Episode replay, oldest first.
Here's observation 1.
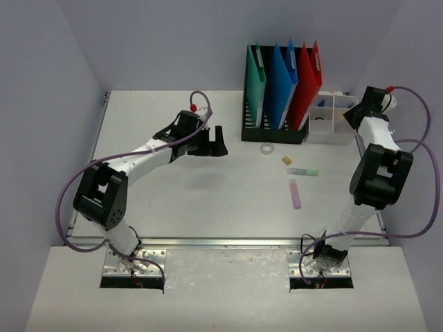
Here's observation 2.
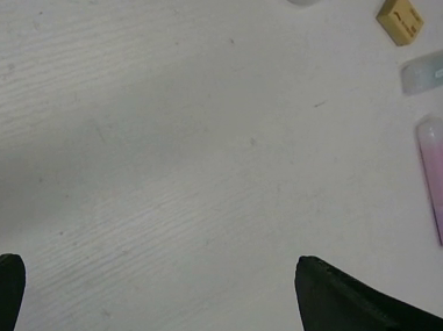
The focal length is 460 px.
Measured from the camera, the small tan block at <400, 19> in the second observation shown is 32.8 cm away.
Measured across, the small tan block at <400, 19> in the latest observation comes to 3.5 cm.
